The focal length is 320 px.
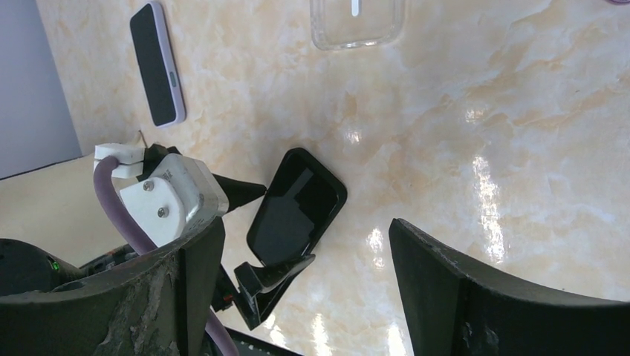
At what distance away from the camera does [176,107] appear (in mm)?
408

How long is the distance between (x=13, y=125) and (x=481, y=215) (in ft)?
2.766

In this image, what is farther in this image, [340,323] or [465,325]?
[340,323]

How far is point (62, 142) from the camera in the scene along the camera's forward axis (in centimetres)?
68.7

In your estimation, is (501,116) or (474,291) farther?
(501,116)

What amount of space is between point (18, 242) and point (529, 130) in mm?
289

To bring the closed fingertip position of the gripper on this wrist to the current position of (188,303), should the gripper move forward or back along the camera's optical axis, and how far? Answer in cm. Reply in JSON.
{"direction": "back", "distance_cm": 4.5}

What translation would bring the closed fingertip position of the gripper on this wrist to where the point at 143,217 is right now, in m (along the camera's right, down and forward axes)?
(-0.089, 0.000, 0.024)

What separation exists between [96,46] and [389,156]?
54.3 cm

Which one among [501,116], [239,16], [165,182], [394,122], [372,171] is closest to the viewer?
[165,182]

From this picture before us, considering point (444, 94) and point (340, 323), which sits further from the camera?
point (340, 323)

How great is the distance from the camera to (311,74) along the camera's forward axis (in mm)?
288

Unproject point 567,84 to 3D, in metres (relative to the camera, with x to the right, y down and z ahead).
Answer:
(0.146, -0.056, 0.184)

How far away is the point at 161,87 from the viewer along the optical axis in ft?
1.361

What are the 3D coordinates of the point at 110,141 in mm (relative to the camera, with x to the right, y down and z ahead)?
(-375, -71, 583)

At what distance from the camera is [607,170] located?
18.2 centimetres

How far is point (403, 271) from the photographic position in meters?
0.128

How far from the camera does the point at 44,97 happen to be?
26.63 inches

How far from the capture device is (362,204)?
28.8 cm

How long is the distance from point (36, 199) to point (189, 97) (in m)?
0.242

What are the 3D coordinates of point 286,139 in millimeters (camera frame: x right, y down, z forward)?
(-29, -41, 325)

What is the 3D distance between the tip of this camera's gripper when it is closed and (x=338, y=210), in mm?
148

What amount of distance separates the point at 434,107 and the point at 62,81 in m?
0.763

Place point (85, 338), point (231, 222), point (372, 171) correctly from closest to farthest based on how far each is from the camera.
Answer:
1. point (85, 338)
2. point (372, 171)
3. point (231, 222)

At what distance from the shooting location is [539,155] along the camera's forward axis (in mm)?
200

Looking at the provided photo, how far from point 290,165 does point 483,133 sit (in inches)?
6.68

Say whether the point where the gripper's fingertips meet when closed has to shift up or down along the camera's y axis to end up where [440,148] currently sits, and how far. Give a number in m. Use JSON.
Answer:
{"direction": "up", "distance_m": 0.044}
